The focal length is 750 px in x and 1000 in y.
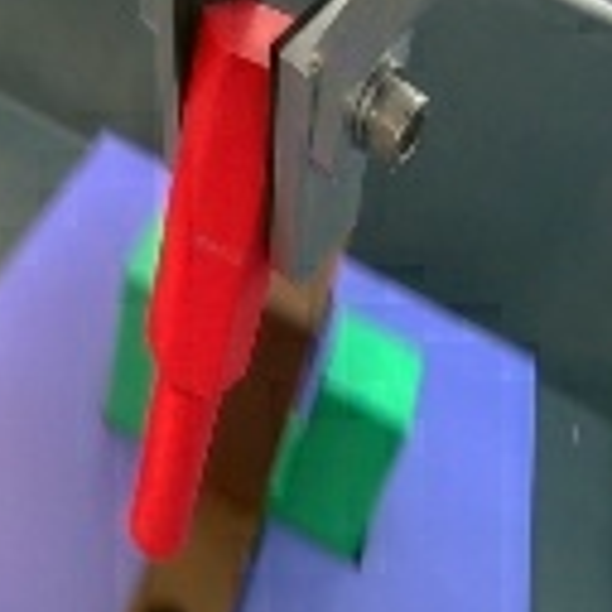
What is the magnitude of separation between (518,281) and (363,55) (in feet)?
1.156

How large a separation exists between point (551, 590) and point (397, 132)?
30.3 cm

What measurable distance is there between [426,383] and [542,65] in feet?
0.496

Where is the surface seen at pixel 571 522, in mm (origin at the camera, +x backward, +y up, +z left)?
(-399, -84, -135)

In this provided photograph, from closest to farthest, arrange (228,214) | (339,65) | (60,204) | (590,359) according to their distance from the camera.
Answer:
(339,65) → (228,214) → (60,204) → (590,359)

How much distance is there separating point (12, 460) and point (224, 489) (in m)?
0.075

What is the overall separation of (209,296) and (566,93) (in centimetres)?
31.2

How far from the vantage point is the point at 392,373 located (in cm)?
25.3

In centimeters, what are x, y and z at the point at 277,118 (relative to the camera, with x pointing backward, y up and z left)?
(-12.2, 2.3, 0.5)

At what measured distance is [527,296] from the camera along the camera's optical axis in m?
0.443

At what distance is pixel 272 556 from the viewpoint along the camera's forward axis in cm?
26.4

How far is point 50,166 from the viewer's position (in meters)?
0.436

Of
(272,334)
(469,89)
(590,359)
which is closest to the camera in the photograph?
(272,334)

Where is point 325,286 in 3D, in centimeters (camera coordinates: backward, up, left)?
(-22.5, 0.4, -0.5)

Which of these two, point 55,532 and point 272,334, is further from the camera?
point 55,532

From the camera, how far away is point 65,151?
448mm

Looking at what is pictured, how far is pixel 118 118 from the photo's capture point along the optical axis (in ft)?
1.489

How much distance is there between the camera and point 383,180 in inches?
17.29

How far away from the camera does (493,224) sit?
43.5cm

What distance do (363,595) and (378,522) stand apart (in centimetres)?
2.7

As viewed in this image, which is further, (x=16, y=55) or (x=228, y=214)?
(x=16, y=55)

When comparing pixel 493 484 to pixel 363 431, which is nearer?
pixel 363 431

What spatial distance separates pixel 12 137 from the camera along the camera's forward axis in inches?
17.38
